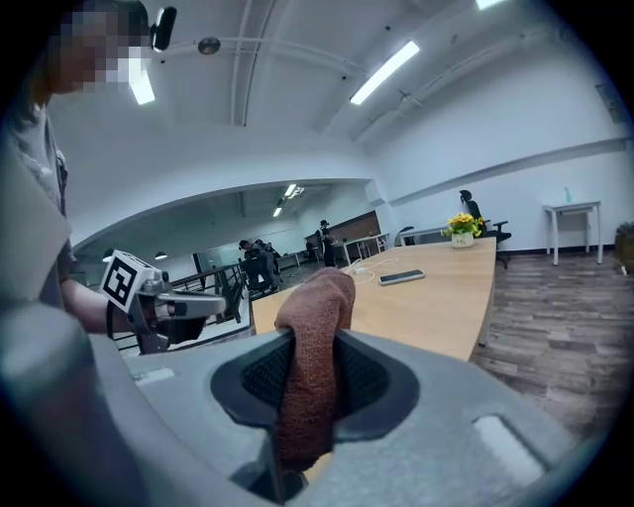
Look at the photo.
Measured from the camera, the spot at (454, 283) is 0.34 m away.
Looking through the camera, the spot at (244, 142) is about 2.01 m away.
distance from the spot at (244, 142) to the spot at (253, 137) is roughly 0.19 m
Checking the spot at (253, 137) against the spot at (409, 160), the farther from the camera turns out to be the spot at (409, 160).
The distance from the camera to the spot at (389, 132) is 2.56 m.
